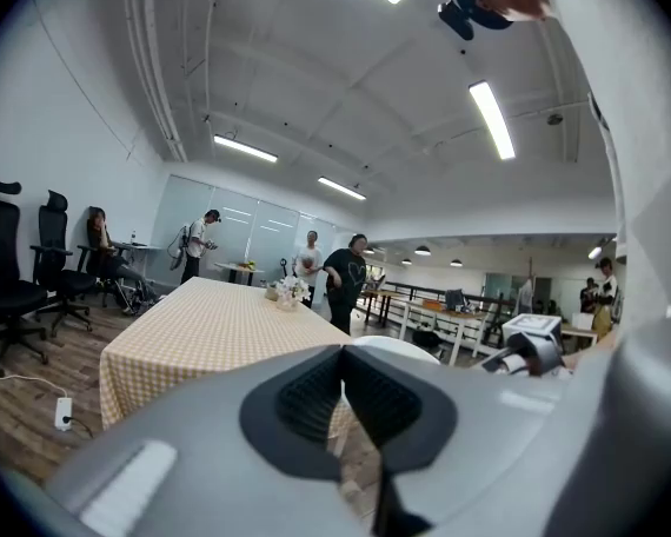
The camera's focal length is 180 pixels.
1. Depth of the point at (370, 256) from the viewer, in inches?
255.6
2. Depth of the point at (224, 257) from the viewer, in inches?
145.3
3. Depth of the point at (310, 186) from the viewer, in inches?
185.6
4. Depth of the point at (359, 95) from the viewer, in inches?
84.3
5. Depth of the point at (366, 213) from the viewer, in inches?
228.9
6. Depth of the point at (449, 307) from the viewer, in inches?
89.2
